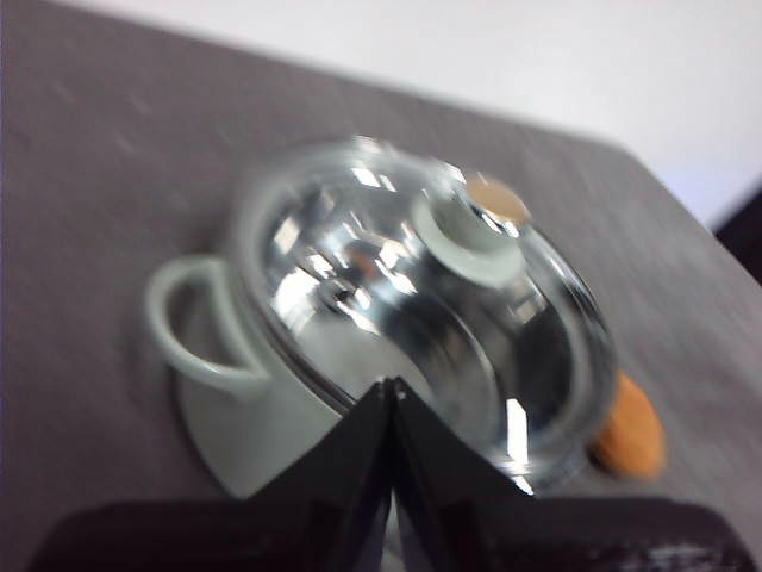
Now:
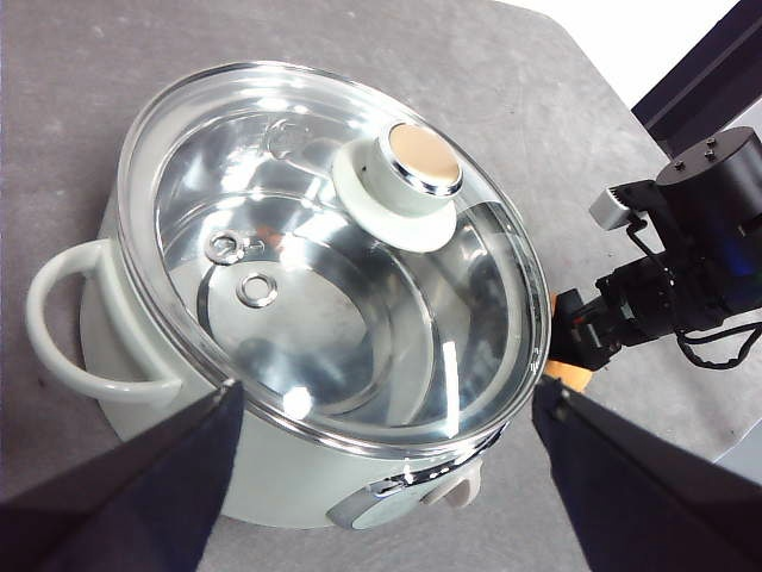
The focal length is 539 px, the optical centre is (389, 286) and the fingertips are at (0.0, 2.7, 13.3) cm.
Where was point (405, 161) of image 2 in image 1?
[480, 203]
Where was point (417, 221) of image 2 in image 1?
[485, 257]
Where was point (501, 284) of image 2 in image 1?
[559, 320]
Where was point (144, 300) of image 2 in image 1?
[246, 304]
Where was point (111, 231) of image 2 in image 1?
[222, 253]
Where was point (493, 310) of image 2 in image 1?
[552, 350]
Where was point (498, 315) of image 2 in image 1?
[557, 354]
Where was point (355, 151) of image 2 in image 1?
[434, 204]
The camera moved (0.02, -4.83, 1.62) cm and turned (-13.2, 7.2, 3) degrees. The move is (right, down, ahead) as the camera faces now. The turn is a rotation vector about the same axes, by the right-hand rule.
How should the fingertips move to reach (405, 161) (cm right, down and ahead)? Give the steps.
Same point in image 1: (480, 203)
Lens distortion: small
Without the rotation = (480, 203) rotated by (13.2, -7.2, -3) degrees = (407, 67)
Shift in y = 67 - 161 = -94 px
Pixels from centre = 67 - 286 = -219 px
Depth = (focal length · move down - pixels from centre · move ahead) / shift = (539 · (-4.83) - (-219) · 1.62) / (-94) = (-2603.37 - (-354.78)) / (-94) = -2248.59 / (-94) = 23.9 cm
Right of the camera = (x - centre x) · depth / focal length = (405 - 389) · 23.9 / 539 = 0.7 cm
Down from the camera = (y - centre y) · depth / focal length = (161 - 286) · 23.9 / 539 = -5.5 cm
From the fingertips = (right, down, depth) - fingertips = (0.7, -5.5, 23.9) - (0.0, 2.7, 13.3) = (0.7, -8.2, 10.6) cm
Between the fingers? no
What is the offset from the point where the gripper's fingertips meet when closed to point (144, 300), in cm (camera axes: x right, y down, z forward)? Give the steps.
Same point in image 1: (246, 304)
Lens distortion: small
Without the rotation = (246, 304) rotated by (13.2, -7.2, -3) degrees = (165, 186)
Shift in y = 186 - 300 = -114 px
Pixels from centre = 186 - 286 = -100 px
Depth = (focal length · move down - pixels from centre · move ahead) / shift = (539 · (-4.83) - (-100) · 1.62) / (-114) = (-2603.37 - (-162)) / (-114) = -2441.37 / (-114) = 21.4 cm
Right of the camera = (x - centre x) · depth / focal length = (144 - 389) · 21.4 / 539 = -9.7 cm
Down from the camera = (y - centre y) · depth / focal length = (300 - 286) · 21.4 / 539 = 0.6 cm
From the fingertips = (right, down, depth) - fingertips = (-9.7, 0.6, 21.4) - (0.0, 2.7, 13.3) = (-9.7, -2.1, 8.1) cm
Between the fingers? no
